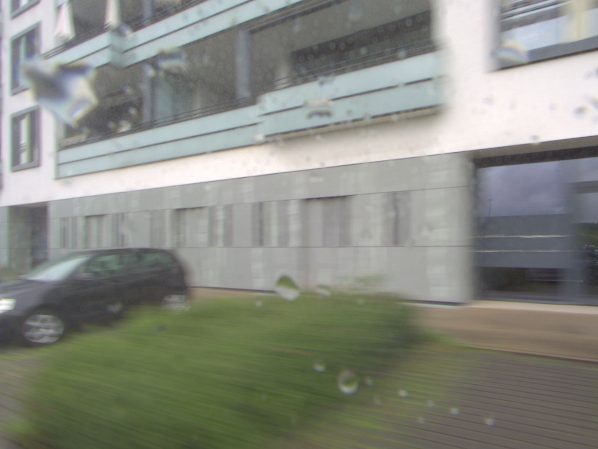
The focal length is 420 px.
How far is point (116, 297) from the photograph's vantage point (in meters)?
7.71

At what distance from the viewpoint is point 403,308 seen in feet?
18.8

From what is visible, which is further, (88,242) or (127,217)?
(88,242)

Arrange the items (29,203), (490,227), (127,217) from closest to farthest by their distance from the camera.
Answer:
(490,227) → (127,217) → (29,203)

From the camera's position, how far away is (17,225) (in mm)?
21907

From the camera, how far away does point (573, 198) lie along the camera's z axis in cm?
869

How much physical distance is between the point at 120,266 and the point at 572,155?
9446 mm

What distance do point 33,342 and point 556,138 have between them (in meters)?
9.94

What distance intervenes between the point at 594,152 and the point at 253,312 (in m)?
7.99

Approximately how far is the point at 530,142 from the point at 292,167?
591cm

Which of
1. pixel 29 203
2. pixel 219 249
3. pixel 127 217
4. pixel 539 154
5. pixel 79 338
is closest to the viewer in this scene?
pixel 79 338

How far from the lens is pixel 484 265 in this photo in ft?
31.6

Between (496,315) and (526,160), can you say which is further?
(526,160)

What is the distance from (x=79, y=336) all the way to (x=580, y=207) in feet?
33.4

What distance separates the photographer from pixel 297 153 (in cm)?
1165

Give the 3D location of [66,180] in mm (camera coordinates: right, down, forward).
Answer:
(-9785, -1768, 18679)

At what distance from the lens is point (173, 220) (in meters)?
14.6

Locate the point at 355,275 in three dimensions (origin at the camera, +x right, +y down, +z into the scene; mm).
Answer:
(1422, 1223, 10444)

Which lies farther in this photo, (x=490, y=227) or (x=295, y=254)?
(x=295, y=254)

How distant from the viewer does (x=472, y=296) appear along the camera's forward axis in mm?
9454

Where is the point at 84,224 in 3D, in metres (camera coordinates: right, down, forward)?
(-8.66, 0.05, 17.75)

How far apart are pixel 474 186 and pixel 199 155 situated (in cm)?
848

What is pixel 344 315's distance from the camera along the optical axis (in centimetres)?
453
